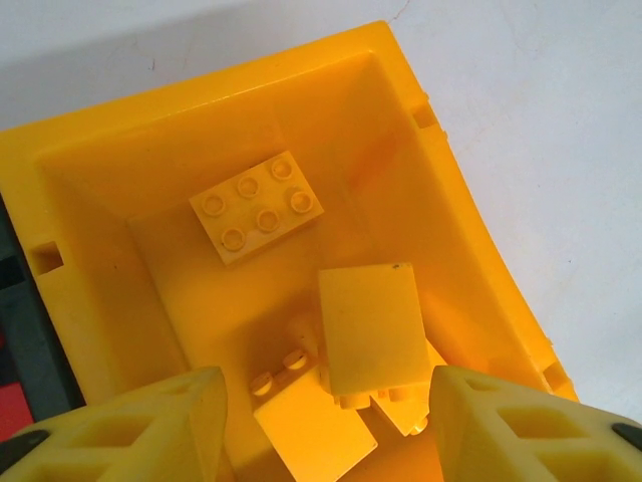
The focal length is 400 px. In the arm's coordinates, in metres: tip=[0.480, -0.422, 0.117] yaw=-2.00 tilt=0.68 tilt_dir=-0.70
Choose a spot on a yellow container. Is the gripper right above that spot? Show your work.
Yellow container: pixel (471, 231)
Spot straight below the gripper: (295, 362)
Error right in the image ≈ 0.047 m
Error up in the image ≈ 0.041 m
Image right, in the arm's axes = (cos(yaw), sin(yaw)) = (cos(-2.00), sin(-2.00)) = (-0.416, -0.909)
Image up, in the arm's axes = (-sin(yaw), cos(yaw)) = (0.909, -0.416)
Move = error right × image right + error up × image up = 0.047 × (-0.416, -0.909) + 0.041 × (0.909, -0.416) = (0.018, -0.060) m
Target = tip + move = (0.480, -0.422) + (0.018, -0.060) = (0.498, -0.482) m
Length of the move = √(0.018² + (-0.060)²) = 0.063 m
Lined up (within 0.02 m)? 0.063 ≥ 0.02, so no
